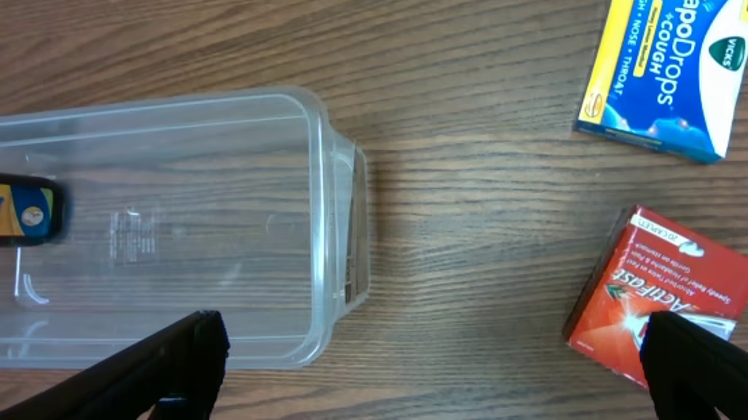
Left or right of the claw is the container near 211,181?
left
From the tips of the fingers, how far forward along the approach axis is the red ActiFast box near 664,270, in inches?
about 4.8 inches
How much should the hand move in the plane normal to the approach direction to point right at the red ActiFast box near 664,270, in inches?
right by 5.0 inches / down by 2.9 inches
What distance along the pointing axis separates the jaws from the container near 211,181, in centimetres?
about 22.4 centimetres
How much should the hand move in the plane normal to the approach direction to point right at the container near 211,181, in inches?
left by 6.5 inches / down by 2.7 inches
